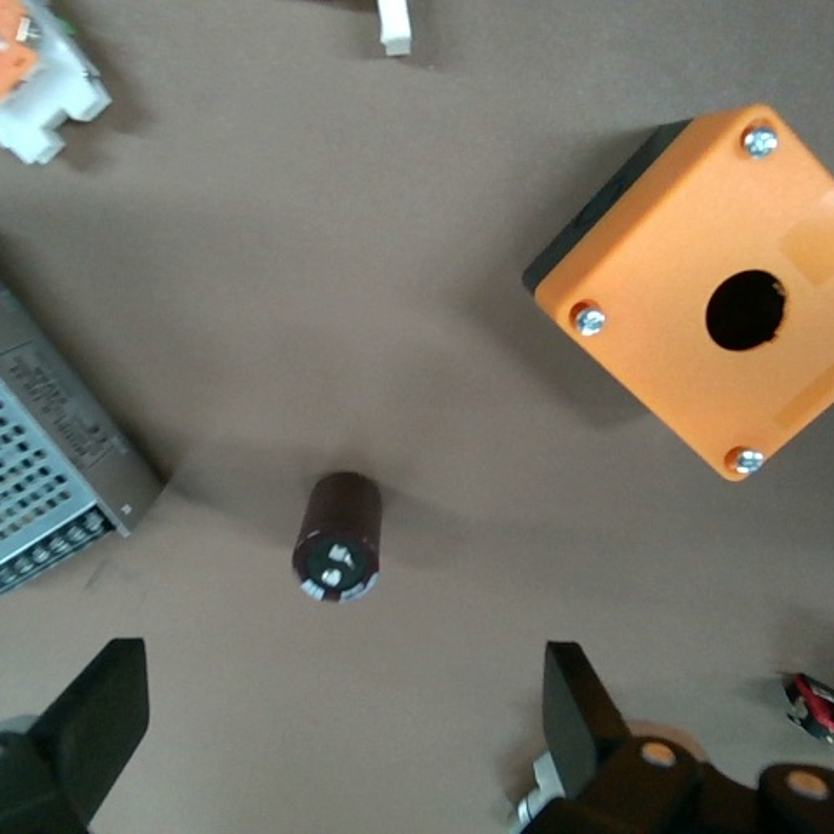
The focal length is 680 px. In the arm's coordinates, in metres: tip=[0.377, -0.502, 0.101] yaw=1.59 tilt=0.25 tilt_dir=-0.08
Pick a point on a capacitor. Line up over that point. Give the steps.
Capacitor: pixel (341, 525)
Where the gripper would land: (361, 544)
Offset right in the picture ≈ -0.007 m
Offset up in the picture ≈ 0.005 m
Picture right, in the arm's axes = (cos(yaw), sin(yaw)) = (cos(1.59), sin(1.59)) = (-0.019, 1.000)
Picture up, in the arm's axes = (-sin(yaw), cos(yaw)) = (-1.000, -0.019)
Move = offset right * picture right + offset up * picture up = -0.007 * (-0.019, 1.000) + 0.005 * (-1.000, -0.019) = (-0.005, -0.007) m
New position = tip + move = (0.377, -0.502) + (-0.005, -0.007) = (0.372, -0.509) m
Length of the move = sqrt((-0.005)^2 + (-0.007)^2) = 0.009 m
Lined up before the move (within 0.02 m)? 0.009 < 0.02, so yes
